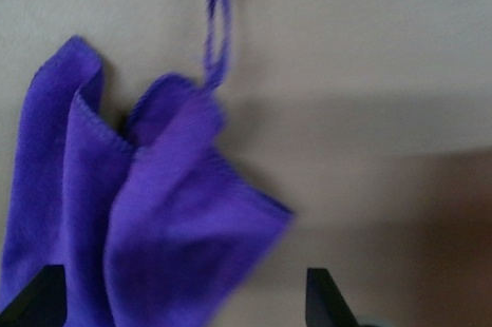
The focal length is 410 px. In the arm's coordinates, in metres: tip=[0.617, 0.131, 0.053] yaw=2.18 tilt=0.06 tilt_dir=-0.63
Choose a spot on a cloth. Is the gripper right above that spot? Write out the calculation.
Cloth: at (154, 226)
Where the gripper would land: (197, 242)
Error right in the picture ≈ -0.019 m
Error up in the picture ≈ 0.011 m
Picture right, in the arm's axes = (cos(yaw), sin(yaw)) = (cos(2.18), sin(2.18)) = (-0.572, 0.820)
Picture up, in the arm's axes = (-sin(yaw), cos(yaw)) = (-0.820, -0.572)
Move = error right · picture right + error up · picture up = -0.019 · (-0.572, 0.820) + 0.011 · (-0.820, -0.572) = (0.002, -0.022) m
Target = tip + move = (0.617, 0.131) + (0.002, -0.022) = (0.619, 0.109) m
Length of the move = √(0.002² + (-0.022)²) = 0.022 m
Lined up (within 0.02 m)? 0.022 ≥ 0.02, so no
